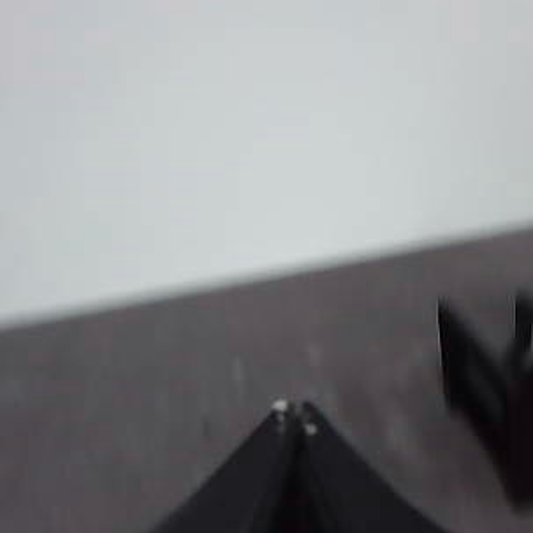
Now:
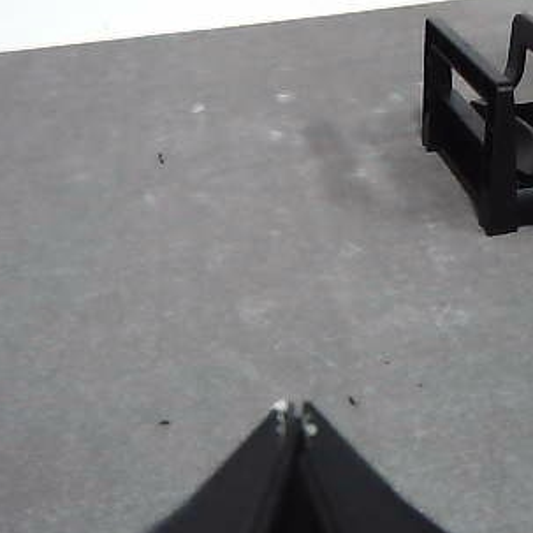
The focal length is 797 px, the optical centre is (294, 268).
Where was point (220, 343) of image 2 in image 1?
out of view
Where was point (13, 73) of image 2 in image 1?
[67, 339]
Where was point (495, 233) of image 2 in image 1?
[520, 504]
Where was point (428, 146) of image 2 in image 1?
[451, 407]
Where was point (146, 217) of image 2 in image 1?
hidden
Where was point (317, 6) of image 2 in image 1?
[338, 255]
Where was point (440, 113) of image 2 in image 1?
[459, 379]
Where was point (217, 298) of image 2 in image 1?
out of view
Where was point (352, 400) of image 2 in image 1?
out of view
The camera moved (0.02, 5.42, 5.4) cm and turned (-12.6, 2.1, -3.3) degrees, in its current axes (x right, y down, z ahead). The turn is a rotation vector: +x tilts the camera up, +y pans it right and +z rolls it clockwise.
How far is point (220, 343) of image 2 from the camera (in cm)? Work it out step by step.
Match in image 1: out of view, so can't triangulate
Depth ≈ 34.7 cm
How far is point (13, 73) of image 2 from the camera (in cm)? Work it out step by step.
Match in image 1: (67, 339)
Lens distortion: small
With the camera's turn undone = (67, 339) rotated by (12.6, -2.1, 3.3) degrees = (35, 148)
Parallax in y = 148 − 73 = 75 px
Pixels from centre = 148 − 268 = -120 px
Depth = (focal length × move down − pixels from centre × move ahead) ÷ parallax = (797 × 5.42 − (-120) × 5.4) ÷ 75 = (4319.74 − (-648)) ÷ 75 = 4967.74 ÷ 75 = 66.2 cm
